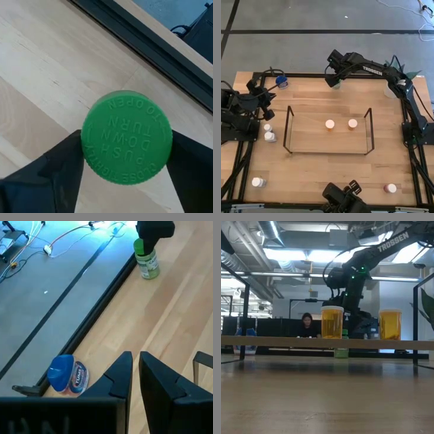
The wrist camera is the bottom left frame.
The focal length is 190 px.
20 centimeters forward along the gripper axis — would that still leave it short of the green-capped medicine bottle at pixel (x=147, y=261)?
Yes.
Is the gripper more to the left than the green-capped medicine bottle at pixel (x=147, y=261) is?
Yes.
